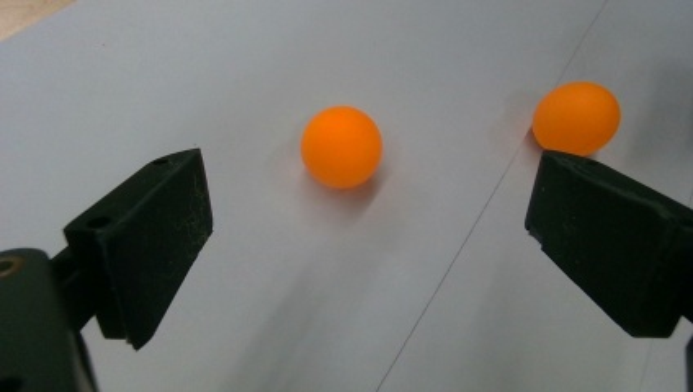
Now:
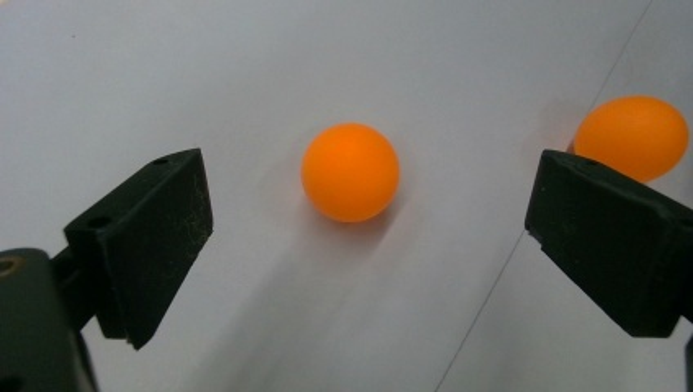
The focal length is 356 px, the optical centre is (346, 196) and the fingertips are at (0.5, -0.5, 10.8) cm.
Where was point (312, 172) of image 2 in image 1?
[311, 147]
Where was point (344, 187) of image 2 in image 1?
[336, 155]
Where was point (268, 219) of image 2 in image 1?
[273, 191]
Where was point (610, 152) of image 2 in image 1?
[559, 129]
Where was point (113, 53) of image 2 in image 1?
[136, 58]
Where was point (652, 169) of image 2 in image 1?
[594, 140]
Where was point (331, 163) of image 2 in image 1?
[326, 137]
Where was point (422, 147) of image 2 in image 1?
[404, 131]
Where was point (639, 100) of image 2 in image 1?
[580, 85]
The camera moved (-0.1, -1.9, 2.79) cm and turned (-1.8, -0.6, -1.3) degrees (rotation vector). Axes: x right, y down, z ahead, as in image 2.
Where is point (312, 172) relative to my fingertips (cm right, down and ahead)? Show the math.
Match in image 1: (311, 147)
Lens distortion: small
With the camera's turn undone = (311, 147) rotated by (1.8, 0.6, 1.3) degrees = (316, 135)
Shift in y = 135 - 172 = -37 px
Pixels from centre = 135 - 196 = -61 px
Depth = (focal length * move down - pixels from centre * move ahead) / shift = (356 * (-1.9) - (-61) * 2.79) / (-37) = (-676.4 - (-170.19)) / (-37) = -506.21 / (-37) = 13.7 cm
Right of the camera = (x - centre x) * depth / focal length = (312 - 346) * 13.7 / 356 = -1.3 cm
Down from the camera = (y - centre y) * depth / focal length = (172 - 196) * 13.7 / 356 = -0.9 cm
Offset = (right, down, depth) - fingertips = (-1.3, -0.9, 13.7) - (0.5, -0.5, 10.8) = (-1.8, -0.4, 2.9) cm
Is that point where the fingertips would close? no
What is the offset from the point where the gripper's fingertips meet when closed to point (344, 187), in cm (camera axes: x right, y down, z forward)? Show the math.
Match in image 1: (336, 155)
Lens distortion: small
With the camera's turn undone = (336, 155) rotated by (1.8, 0.6, 1.3) degrees = (341, 143)
Shift in y = 143 - 187 = -44 px
Pixels from centre = 143 - 196 = -53 px
Depth = (focal length * move down - pixels from centre * move ahead) / shift = (356 * (-1.9) - (-53) * 2.79) / (-44) = (-676.4 - (-147.87)) / (-44) = -528.53 / (-44) = 12.0 cm
Right of the camera = (x - centre x) * depth / focal length = (344 - 346) * 12.0 / 356 = -0.1 cm
Down from the camera = (y - centre y) * depth / focal length = (187 - 196) * 12.0 / 356 = -0.3 cm
Offset = (right, down, depth) - fingertips = (-0.1, -0.3, 12.0) - (0.5, -0.5, 10.8) = (-0.6, 0.2, 1.2) cm
Is that point where the fingertips would close? maybe
